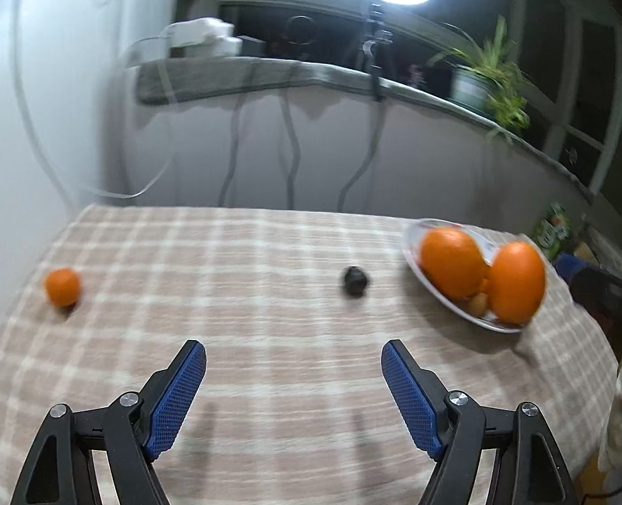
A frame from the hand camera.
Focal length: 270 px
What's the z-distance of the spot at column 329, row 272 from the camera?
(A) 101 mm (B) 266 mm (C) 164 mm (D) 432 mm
(B)

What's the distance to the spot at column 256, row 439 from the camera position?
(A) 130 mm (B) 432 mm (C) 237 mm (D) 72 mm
(A)

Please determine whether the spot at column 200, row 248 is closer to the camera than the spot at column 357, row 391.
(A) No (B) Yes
(A)

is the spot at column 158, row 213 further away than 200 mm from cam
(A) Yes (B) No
(A)

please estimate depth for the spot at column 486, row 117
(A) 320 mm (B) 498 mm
(B)

